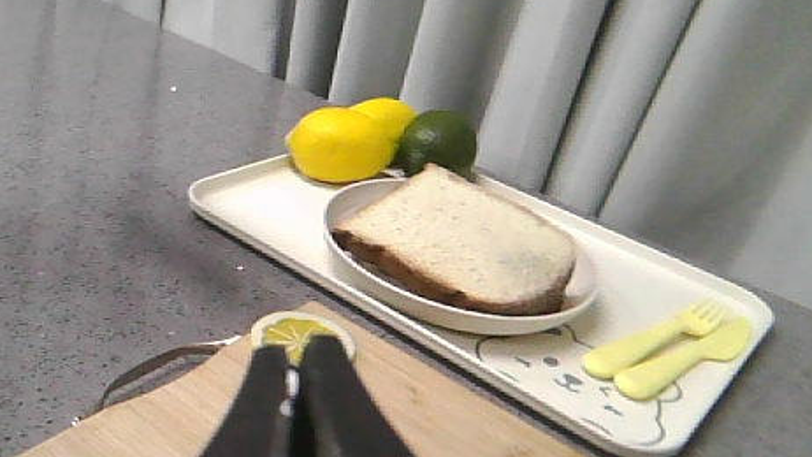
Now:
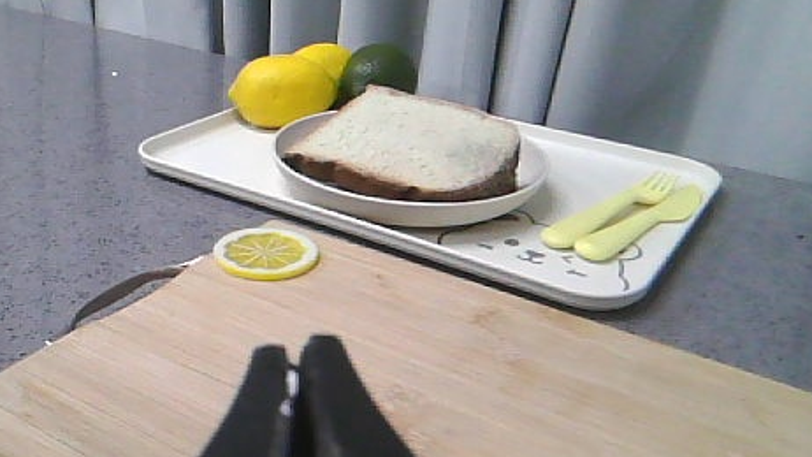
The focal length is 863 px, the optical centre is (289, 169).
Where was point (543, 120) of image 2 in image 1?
[598, 211]
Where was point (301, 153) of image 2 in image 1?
[351, 231]
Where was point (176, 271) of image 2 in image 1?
[211, 349]
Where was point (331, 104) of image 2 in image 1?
[387, 166]
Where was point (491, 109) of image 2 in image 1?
[545, 192]
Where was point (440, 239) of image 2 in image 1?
[478, 347]
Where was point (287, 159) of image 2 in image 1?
[336, 234]
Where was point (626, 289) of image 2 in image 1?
[661, 438]
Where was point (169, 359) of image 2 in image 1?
out of view
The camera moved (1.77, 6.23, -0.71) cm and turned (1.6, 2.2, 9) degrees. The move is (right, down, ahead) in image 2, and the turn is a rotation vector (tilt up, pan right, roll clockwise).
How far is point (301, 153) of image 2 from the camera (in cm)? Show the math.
Match in image 1: (351, 231)
Lens distortion: small
With the camera's turn undone = (351, 231) rotated by (-1.6, -2.2, -9) degrees = (329, 247)
Disparity in y = 247 - 153 = 94 px
Pixels from centre = 247 - 169 = 78 px
Depth = (focal length * move down - pixels from centre * move ahead) / disparity = (863 * 6.23 - 78 * (-0.71)) / 94 = (5376.49 - (-55.38)) / 94 = 5431.87 / 94 = 57.8 cm
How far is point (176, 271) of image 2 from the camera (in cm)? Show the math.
Match in image 1: (211, 349)
Lens distortion: small
With the camera's turn undone = (211, 349) rotated by (-1.6, -2.2, -9) degrees = (208, 388)
Disparity in y = 388 - 271 = 117 px
Pixels from centre = 388 - 169 = 219 px
Depth = (focal length * move down - pixels from centre * move ahead) / disparity = (863 * 6.23 - 219 * (-0.71)) / 117 = (5376.49 - (-155.49)) / 117 = 5531.98 / 117 = 47.3 cm
